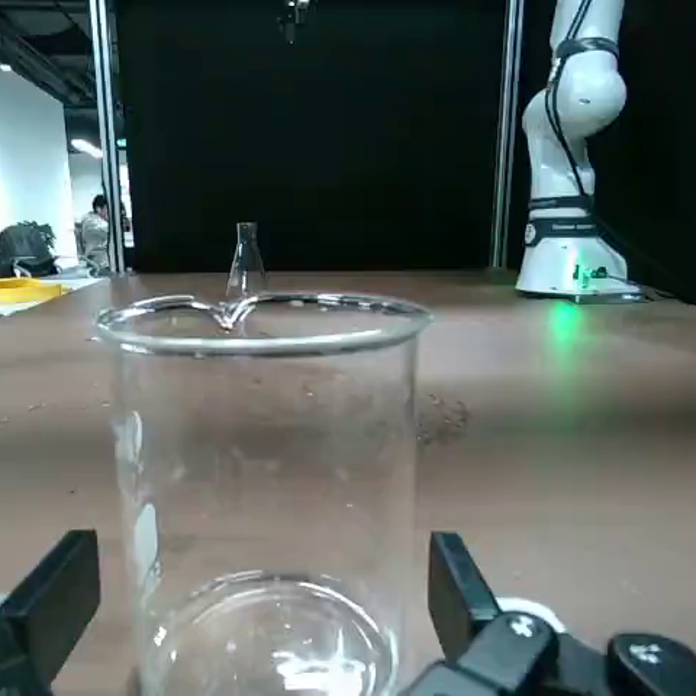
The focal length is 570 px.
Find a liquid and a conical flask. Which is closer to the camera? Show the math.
Liquid: pixel (260, 634), depth ≈ 16.6 cm
Conical flask: pixel (247, 254), depth ≈ 107.8 cm
Comparison: 16.6 < 107.8
Closer: liquid
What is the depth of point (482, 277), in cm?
143.8
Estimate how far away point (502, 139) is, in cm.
167.5
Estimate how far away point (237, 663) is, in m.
0.162
